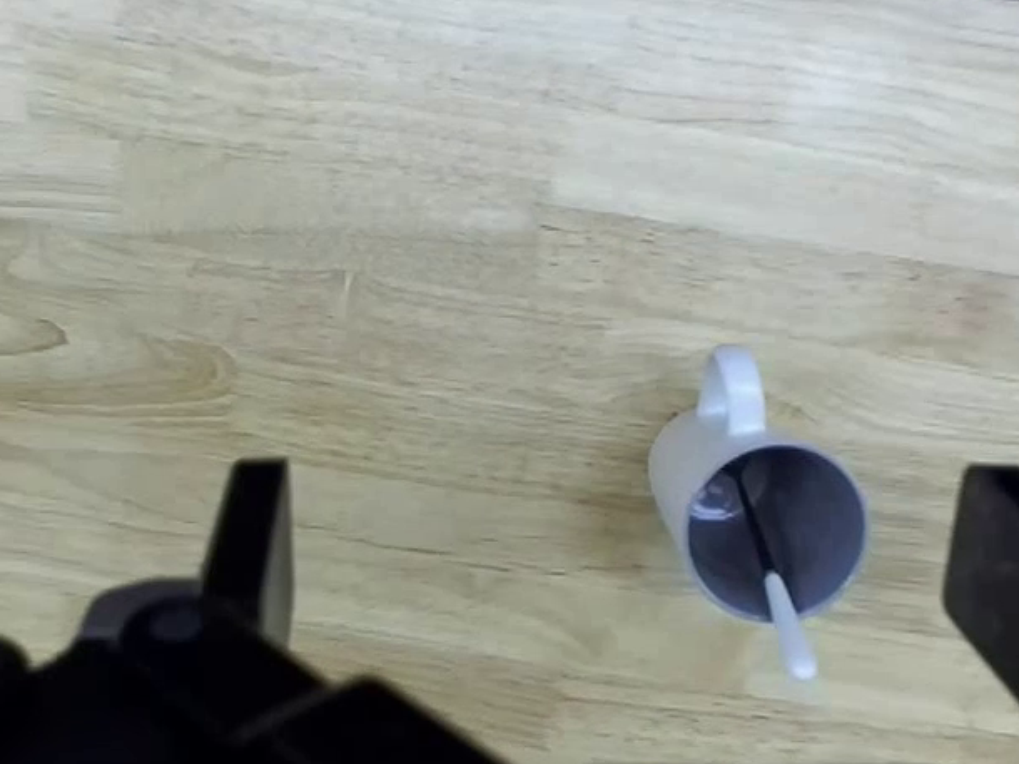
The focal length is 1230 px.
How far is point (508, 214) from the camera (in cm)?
65.3
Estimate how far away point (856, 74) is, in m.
0.637
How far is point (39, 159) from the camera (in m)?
0.653
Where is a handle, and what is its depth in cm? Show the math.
Location: (729, 403)
Opposite edges: (728, 434), (740, 348)
Size in pixels = √((740 - 728)² + (434 - 348)²) = 87 px
Real size ≈ 4.2 cm
Distance = focal length × real size / size in pixels = 1230 × 4.2 / 87 = 59.4 cm
